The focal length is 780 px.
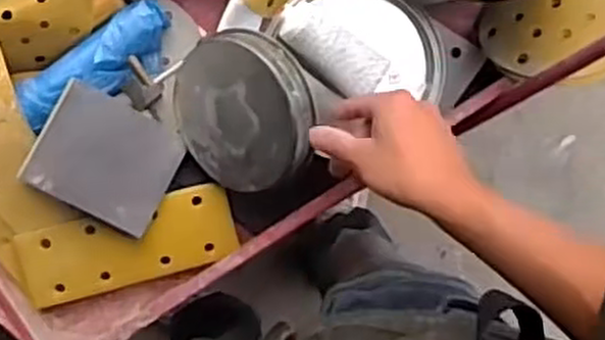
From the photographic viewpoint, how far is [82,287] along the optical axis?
718mm

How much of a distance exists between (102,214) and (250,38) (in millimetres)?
203

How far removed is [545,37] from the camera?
2.248 ft

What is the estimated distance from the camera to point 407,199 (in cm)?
53.3

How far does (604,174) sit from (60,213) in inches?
41.62

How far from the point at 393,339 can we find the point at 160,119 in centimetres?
31.4

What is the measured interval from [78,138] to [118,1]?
128 millimetres

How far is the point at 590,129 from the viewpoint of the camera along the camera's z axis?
1.43 meters

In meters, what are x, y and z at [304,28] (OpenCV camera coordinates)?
(0.001, -0.112, 0.614)

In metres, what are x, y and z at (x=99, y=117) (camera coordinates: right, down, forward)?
(-0.176, -0.045, 0.667)

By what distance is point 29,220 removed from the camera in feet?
2.29

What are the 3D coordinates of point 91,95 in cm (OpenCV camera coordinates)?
(-18.3, -6.5, 66.5)

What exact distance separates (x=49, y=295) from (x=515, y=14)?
0.49m

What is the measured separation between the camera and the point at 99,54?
678 millimetres

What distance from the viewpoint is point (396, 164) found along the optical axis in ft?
1.78

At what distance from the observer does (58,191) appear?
66.0 cm

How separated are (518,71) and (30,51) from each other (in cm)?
42.9

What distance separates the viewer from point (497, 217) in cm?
50.3
